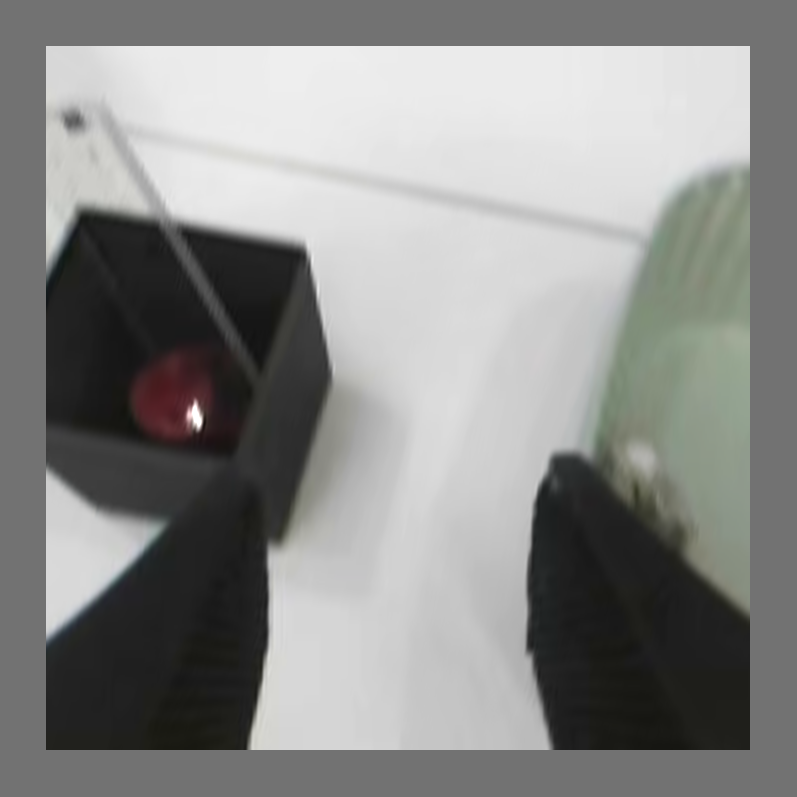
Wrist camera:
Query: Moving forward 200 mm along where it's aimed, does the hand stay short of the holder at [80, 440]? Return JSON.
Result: {"result": false}
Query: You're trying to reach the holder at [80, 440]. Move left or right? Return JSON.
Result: {"result": "left"}
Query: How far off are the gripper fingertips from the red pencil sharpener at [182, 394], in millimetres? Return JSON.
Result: {"result_mm": 231}
